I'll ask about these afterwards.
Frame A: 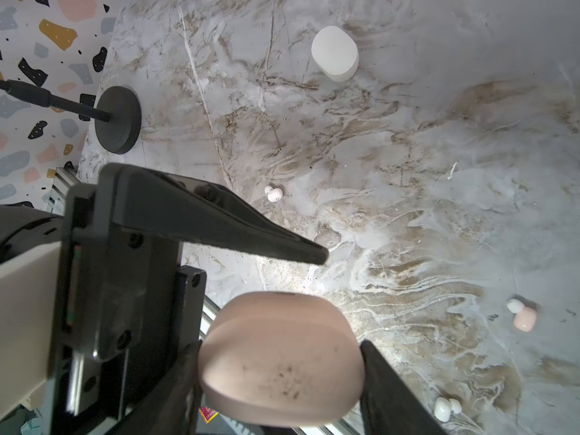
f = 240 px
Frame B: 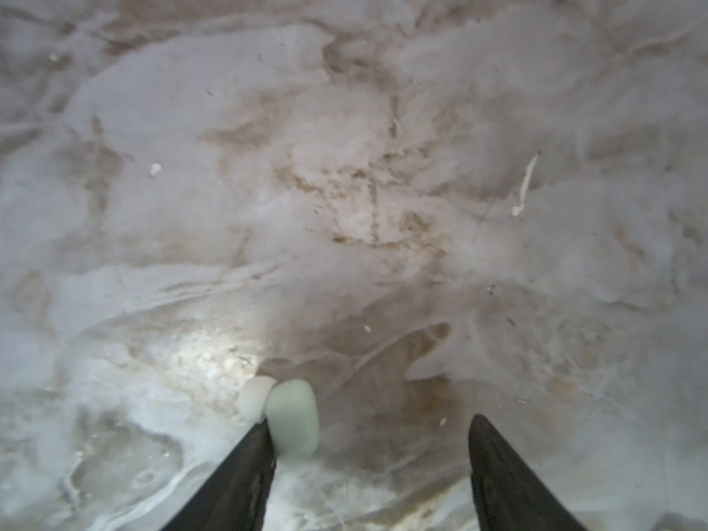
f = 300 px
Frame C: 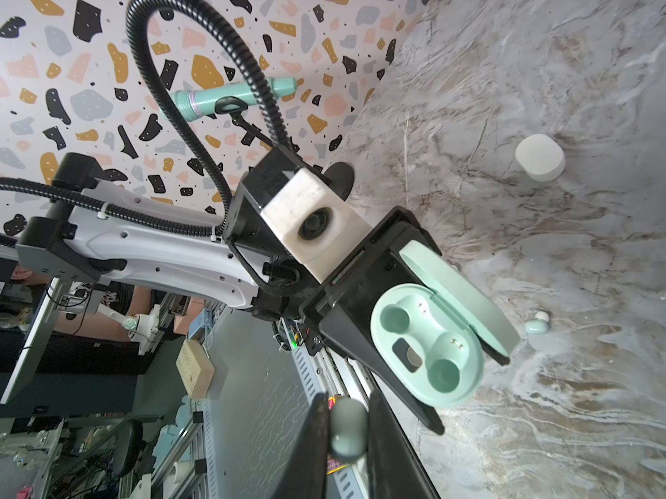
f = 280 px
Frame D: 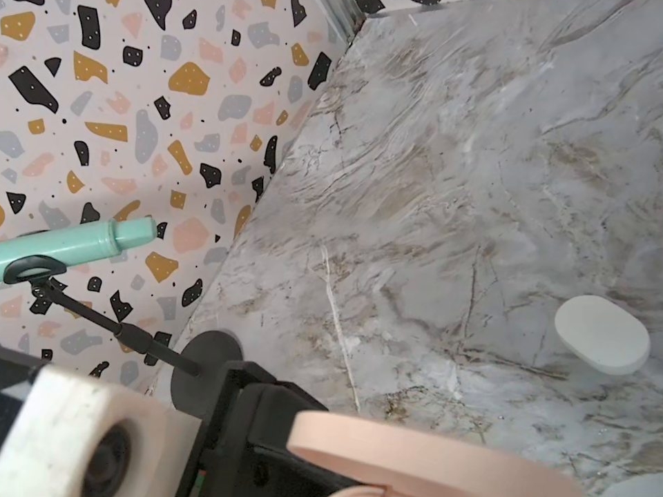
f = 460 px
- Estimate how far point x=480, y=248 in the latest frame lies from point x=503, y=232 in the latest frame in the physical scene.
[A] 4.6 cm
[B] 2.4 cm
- [B]
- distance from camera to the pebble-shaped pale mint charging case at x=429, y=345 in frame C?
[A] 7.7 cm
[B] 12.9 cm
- [B]
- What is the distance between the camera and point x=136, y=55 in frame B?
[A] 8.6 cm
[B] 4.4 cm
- [A]
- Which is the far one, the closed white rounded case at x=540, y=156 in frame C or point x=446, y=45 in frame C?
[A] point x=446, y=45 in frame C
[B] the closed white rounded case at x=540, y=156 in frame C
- [A]
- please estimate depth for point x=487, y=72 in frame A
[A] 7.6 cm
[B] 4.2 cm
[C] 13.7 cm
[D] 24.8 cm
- [D]
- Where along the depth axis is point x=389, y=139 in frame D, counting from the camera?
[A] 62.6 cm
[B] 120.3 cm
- [A]
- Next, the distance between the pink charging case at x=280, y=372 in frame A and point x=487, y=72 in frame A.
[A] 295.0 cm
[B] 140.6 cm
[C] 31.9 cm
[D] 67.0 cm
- [C]
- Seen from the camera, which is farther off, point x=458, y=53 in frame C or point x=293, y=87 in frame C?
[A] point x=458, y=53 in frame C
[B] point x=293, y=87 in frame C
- [A]
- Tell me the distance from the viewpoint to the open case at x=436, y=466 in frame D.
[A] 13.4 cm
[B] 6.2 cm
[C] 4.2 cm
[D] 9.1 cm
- [D]
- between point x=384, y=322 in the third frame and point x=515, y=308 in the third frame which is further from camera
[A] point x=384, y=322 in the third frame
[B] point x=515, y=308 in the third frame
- [B]
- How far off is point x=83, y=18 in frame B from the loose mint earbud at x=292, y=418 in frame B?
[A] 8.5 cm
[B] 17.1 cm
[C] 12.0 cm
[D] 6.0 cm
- [C]
